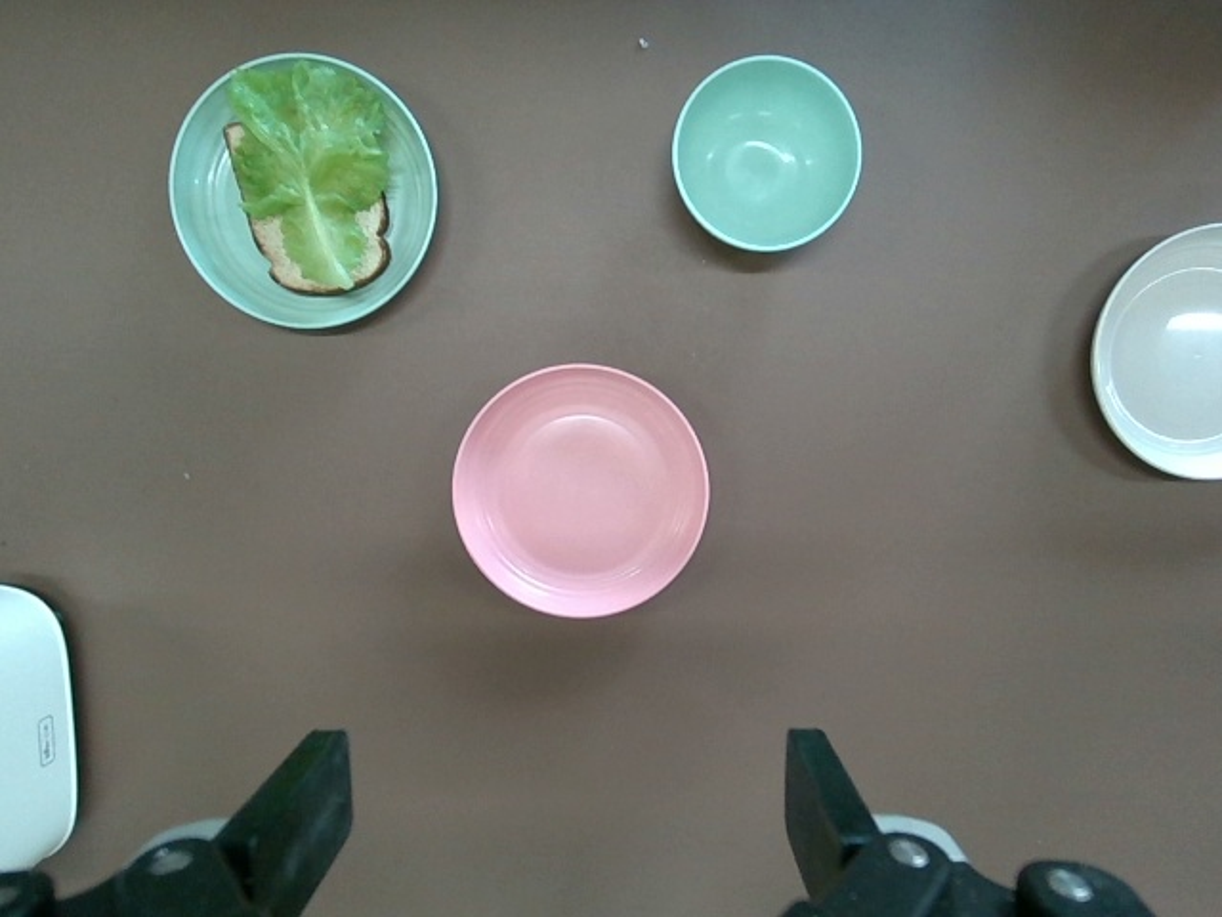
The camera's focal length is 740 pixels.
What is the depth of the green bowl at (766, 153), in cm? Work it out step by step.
True size ≈ 13.6 cm
Edges: (766, 56), (766, 251)
Size in pixels = 251 - 56 = 195 px
Distance from the camera = focal length × true size / size in pixels = 740 × 13.6 / 195 = 51.6 cm
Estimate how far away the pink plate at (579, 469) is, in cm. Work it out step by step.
True size ≈ 19.7 cm
Edges: (453, 491), (707, 491)
Size in pixels = 707 - 453 = 254 px
Distance from the camera = focal length × true size / size in pixels = 740 × 19.7 / 254 = 57.4 cm
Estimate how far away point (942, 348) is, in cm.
58.8
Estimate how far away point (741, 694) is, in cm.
61.7
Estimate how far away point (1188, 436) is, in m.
0.585
